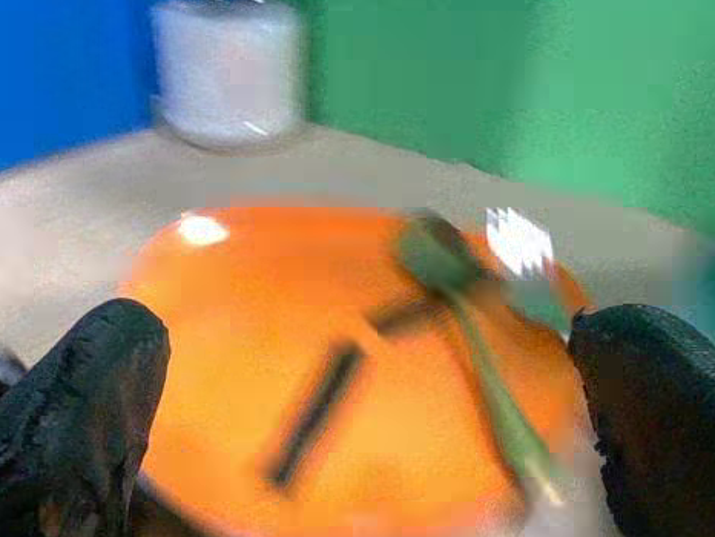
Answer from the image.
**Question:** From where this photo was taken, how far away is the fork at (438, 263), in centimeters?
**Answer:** 33.4 cm

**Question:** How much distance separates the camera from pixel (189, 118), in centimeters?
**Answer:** 47.2 cm

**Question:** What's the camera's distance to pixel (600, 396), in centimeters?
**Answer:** 9.3 cm

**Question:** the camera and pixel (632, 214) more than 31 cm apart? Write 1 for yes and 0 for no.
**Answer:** 1

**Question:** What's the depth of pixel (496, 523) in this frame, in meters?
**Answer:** 0.216 m

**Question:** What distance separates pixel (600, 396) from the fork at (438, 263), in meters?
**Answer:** 0.242 m

